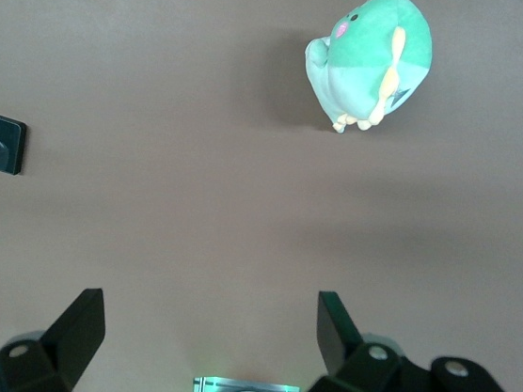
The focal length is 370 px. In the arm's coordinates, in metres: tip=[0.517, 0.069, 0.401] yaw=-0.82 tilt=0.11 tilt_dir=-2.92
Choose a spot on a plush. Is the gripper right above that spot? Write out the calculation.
Plush: at (366, 68)
Spot straight below the gripper: (243, 151)
Offset right in the picture ≈ 0.129 m
Offset up in the picture ≈ 0.113 m
Picture right, in the arm's axes = (cos(yaw), sin(yaw)) = (cos(-0.82), sin(-0.82)) = (0.682, -0.731)
Picture up, in the arm's axes = (-sin(yaw), cos(yaw)) = (0.731, 0.682)
Move = offset right * picture right + offset up * picture up = 0.129 * (0.682, -0.731) + 0.113 * (0.731, 0.682) = (0.171, -0.017) m
New position = tip + move = (0.517, 0.069) + (0.171, -0.017) = (0.688, 0.052) m
Length of the move = sqrt(0.171^2 + (-0.017)^2) = 0.172 m
Lined up (within 0.02 m)? 0.172 >= 0.02, so no
